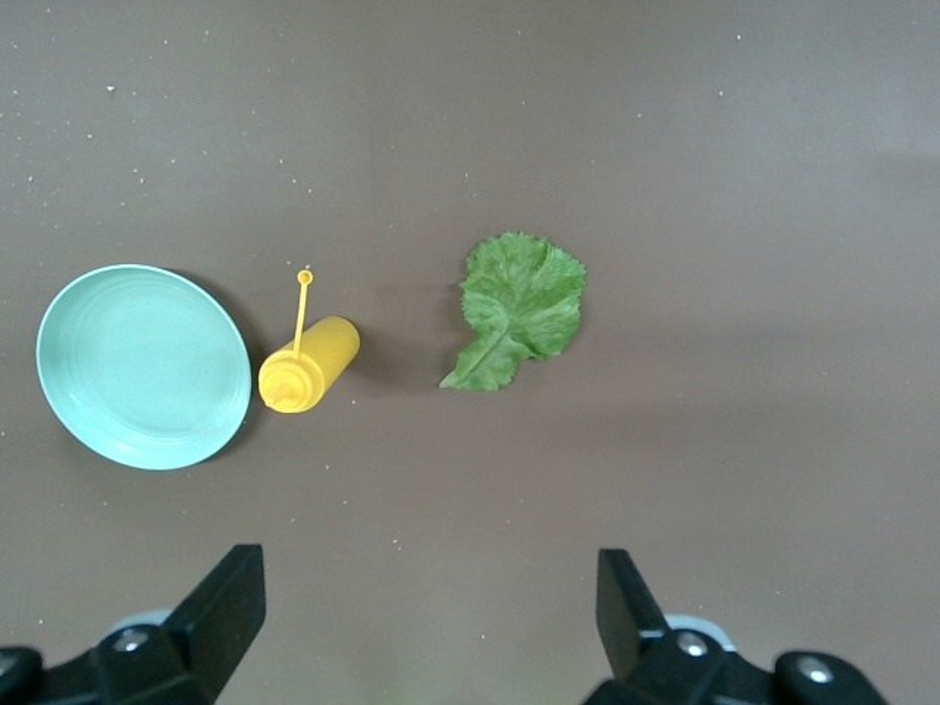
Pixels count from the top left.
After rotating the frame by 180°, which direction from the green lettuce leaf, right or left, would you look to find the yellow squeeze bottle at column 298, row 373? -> Right.
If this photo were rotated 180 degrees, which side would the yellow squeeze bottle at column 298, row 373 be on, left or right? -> Right.
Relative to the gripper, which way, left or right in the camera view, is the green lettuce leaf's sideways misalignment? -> Right.
